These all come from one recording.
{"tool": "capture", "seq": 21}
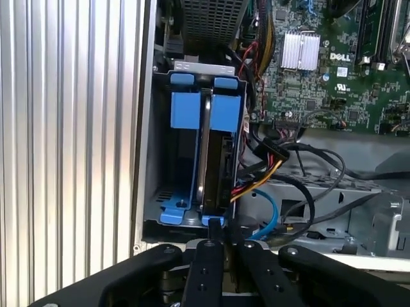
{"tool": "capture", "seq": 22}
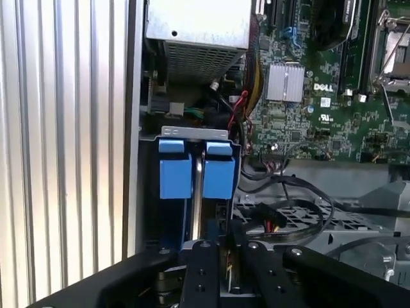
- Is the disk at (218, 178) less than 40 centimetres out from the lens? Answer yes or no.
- yes
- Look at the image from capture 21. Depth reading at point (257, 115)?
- 32.5 centimetres
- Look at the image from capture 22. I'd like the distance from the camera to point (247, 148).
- 31.3 centimetres
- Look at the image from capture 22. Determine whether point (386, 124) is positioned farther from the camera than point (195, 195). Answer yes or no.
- yes
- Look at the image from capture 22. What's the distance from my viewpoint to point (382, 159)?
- 34.1 centimetres
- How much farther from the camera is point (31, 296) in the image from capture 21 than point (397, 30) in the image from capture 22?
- 5.1 centimetres
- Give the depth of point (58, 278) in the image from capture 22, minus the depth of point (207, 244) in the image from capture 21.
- 21.7 centimetres
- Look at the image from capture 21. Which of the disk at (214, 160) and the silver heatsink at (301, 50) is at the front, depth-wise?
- the disk
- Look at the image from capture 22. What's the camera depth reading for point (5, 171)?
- 30.7 centimetres
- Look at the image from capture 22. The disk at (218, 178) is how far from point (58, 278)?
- 29.8 centimetres
